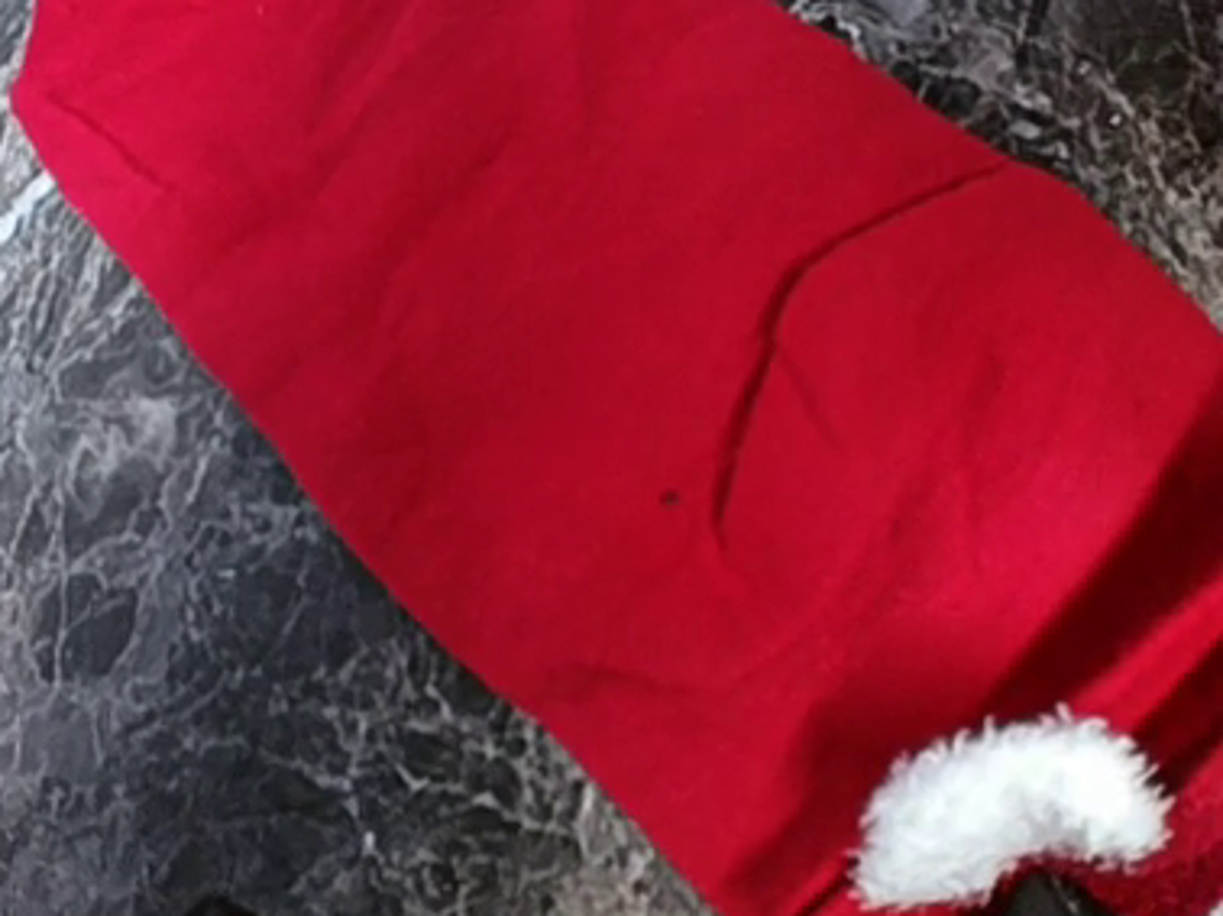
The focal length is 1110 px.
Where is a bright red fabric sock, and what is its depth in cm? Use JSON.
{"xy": [752, 412], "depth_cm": 11.2}
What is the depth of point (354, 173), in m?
0.132
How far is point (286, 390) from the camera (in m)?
0.130
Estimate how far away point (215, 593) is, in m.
0.129
